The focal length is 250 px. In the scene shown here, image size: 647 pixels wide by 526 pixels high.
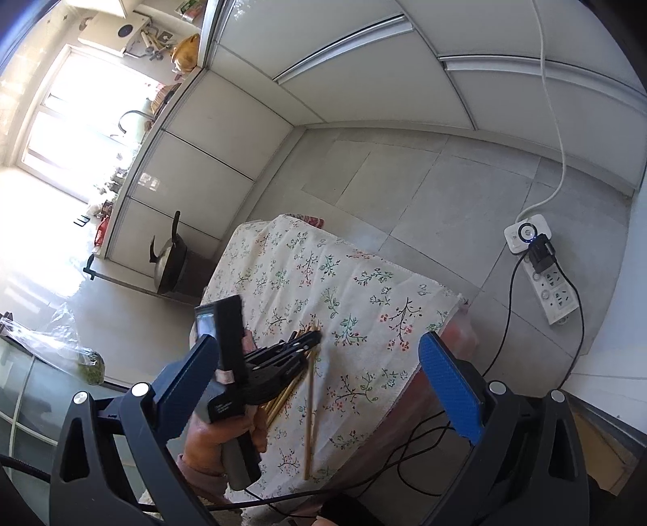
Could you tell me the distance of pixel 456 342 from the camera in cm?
29.3

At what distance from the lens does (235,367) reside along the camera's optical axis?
0.669 feet

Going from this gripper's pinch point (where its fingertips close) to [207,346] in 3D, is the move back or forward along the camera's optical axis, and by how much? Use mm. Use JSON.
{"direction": "back", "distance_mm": 31}

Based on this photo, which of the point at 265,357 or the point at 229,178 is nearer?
the point at 265,357

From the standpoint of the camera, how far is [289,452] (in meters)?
0.299

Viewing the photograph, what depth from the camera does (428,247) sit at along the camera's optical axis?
558 millimetres

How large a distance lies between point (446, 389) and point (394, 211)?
651mm

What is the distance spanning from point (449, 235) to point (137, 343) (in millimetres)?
1172

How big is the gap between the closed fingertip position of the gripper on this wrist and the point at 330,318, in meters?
0.222

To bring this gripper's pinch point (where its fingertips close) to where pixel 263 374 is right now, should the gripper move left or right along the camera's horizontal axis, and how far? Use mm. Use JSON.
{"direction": "left", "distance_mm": 54}

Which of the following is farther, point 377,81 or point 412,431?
point 377,81

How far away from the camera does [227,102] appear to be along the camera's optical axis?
105.3 centimetres

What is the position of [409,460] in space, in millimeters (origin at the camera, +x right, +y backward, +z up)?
(191, -385, -408)

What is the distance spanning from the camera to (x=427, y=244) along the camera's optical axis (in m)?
0.563

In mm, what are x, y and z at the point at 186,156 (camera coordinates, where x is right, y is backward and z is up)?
(-706, -1092, 588)

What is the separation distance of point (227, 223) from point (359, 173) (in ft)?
2.904

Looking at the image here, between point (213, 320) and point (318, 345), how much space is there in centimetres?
17.7

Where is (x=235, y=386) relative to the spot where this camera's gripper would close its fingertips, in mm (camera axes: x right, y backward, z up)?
(-77, -68, -70)

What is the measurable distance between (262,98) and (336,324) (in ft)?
4.114

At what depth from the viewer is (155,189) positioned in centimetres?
108.2

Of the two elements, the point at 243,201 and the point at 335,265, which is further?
the point at 243,201

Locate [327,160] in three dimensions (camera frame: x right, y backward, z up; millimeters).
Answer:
(35, -1050, 480)

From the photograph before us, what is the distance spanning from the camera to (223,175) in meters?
1.249

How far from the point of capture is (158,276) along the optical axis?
1030 millimetres

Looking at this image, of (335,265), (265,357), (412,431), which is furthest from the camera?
(412,431)

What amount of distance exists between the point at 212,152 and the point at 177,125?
0.260m

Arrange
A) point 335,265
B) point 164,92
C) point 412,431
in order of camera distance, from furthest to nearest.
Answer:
point 164,92 > point 412,431 > point 335,265
